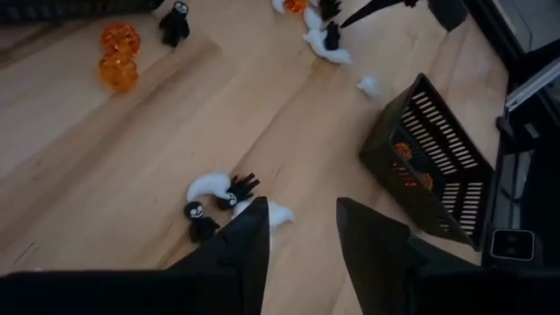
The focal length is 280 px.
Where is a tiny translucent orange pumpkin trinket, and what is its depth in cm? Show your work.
Location: (117, 66)
Opposite edges: (118, 53), (118, 90)
Size in pixels = 90 - 53 = 37 px
True size: about 2.4 cm
Depth = focal length * true size / size in pixels = 280 * 2.4 / 37 = 18.2 cm
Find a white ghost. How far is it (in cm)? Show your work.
Location: (213, 184)
Opposite edges: (189, 187), (230, 184)
Size in pixels = sqrt((230 - 189)^2 + (187 - 184)^2) = 41 px
True size: about 2.8 cm
Depth = focal length * true size / size in pixels = 280 * 2.8 / 41 = 19.1 cm
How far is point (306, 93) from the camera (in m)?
0.27
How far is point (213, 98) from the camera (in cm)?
22.0
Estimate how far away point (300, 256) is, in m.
0.23
